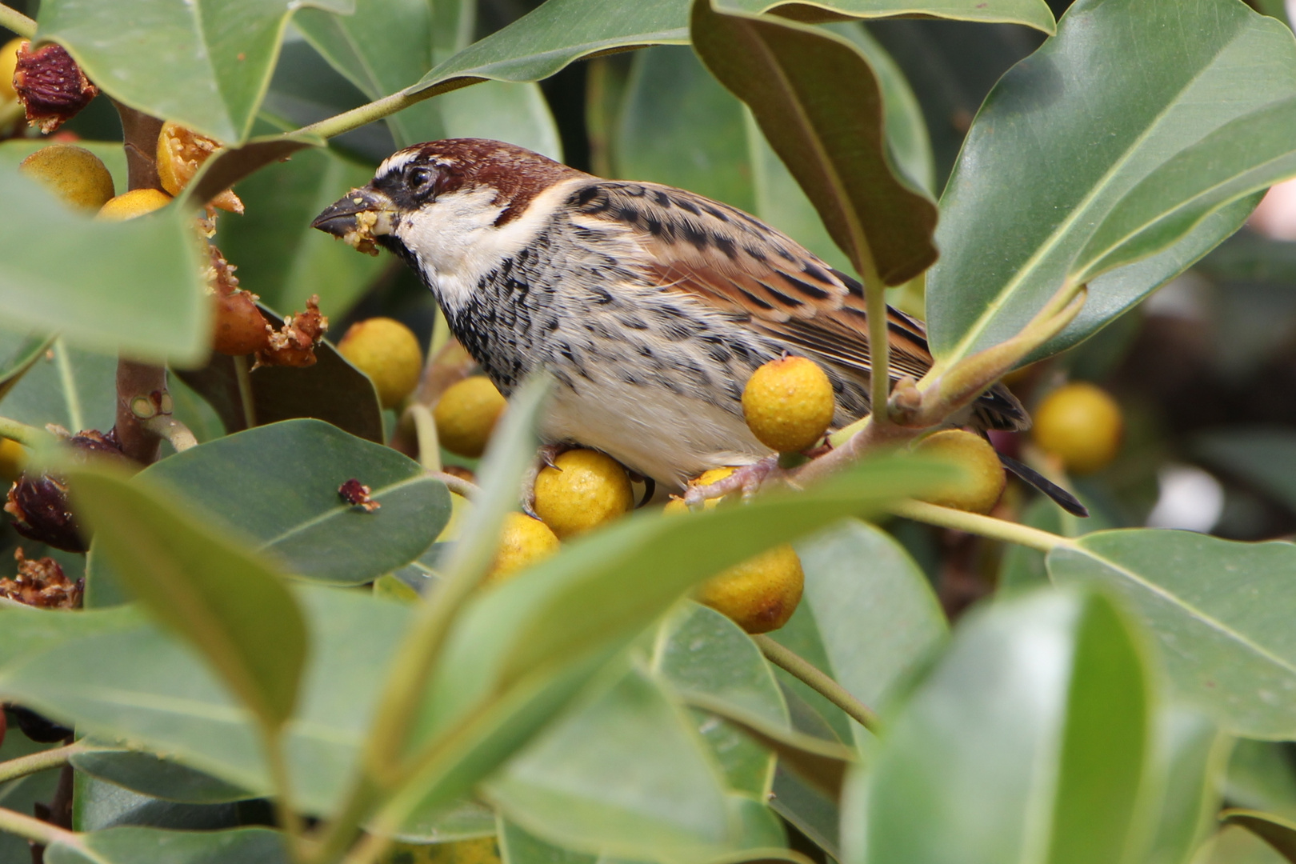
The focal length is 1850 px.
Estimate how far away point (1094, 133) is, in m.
0.253
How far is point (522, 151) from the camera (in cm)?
33.9
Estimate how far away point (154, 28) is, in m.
0.227
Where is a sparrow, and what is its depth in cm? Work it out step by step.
Pixel: (629, 299)
Opposite edges: (338, 201), (1080, 506)
Apparent span = sqrt((1080 - 338)^2 + (506 - 201)^2) = 802 px
Real span ≈ 14.5 cm
Distance from the camera = focal length * real span / apparent span = 1850 * 14.5 / 802 = 33.4 cm
